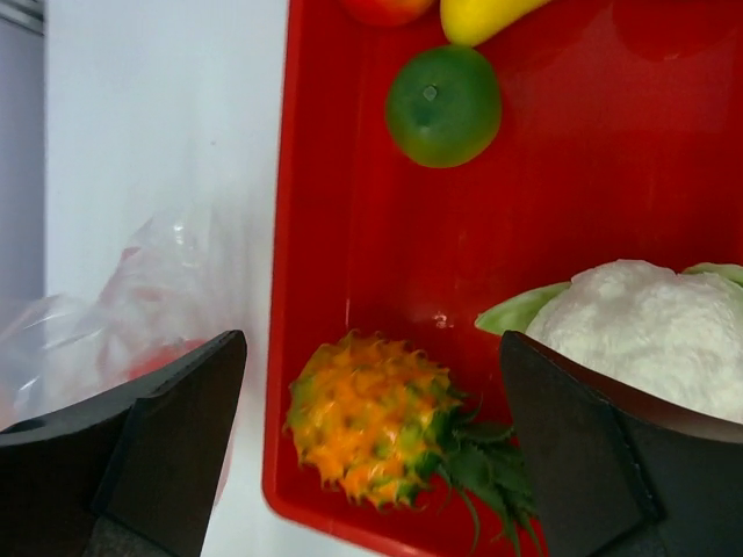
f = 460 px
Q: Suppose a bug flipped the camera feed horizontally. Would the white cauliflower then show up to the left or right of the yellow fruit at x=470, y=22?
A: left
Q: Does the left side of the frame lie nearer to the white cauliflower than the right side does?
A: no
